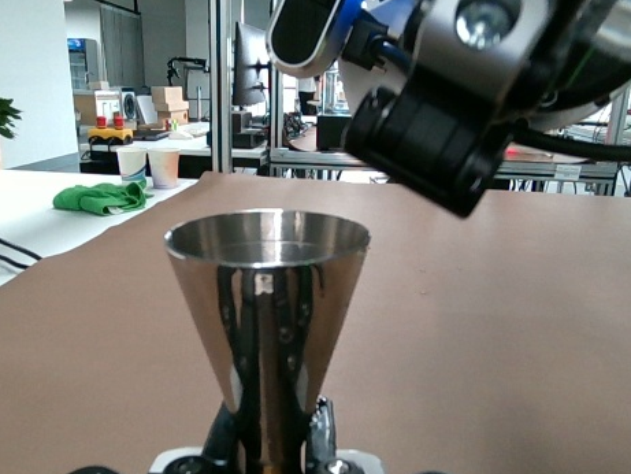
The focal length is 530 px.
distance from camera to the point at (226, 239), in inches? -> The point at (226, 239) sits about 5.2 inches away.
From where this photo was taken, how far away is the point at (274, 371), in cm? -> Close to 10.7 centimeters.
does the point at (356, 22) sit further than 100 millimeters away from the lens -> yep
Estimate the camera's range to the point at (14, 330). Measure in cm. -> Roughly 48.9 centimeters from the viewpoint.
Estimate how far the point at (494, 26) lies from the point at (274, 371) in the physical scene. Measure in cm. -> That's roughly 10.9 centimeters.
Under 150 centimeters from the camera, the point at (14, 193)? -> yep
